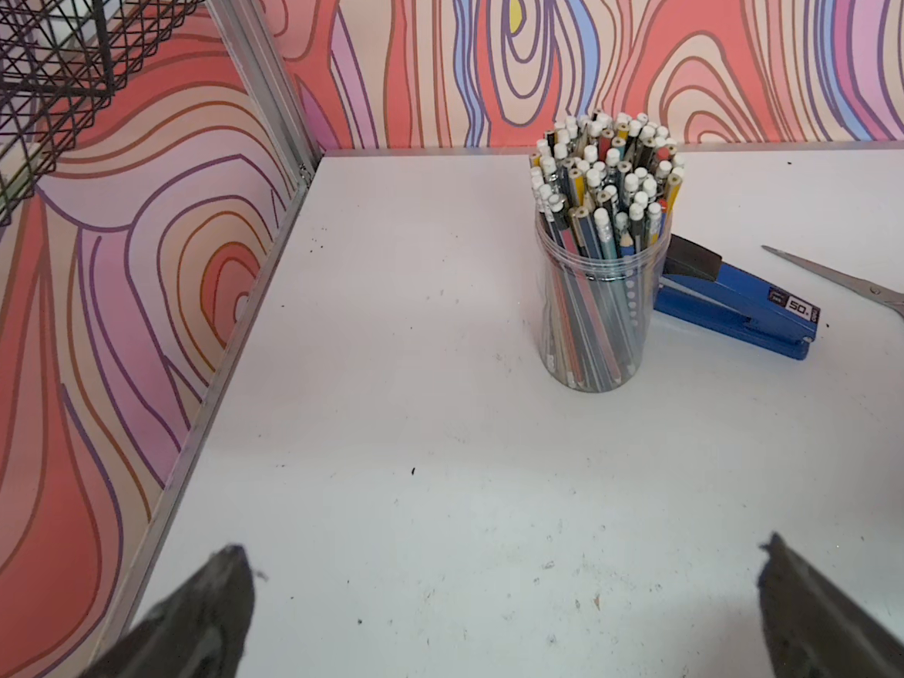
What is the separation between the fingertips and the blue stapler located at [740, 308]? (in centimetres) Roughly is fine. Just the number. Answer: 36
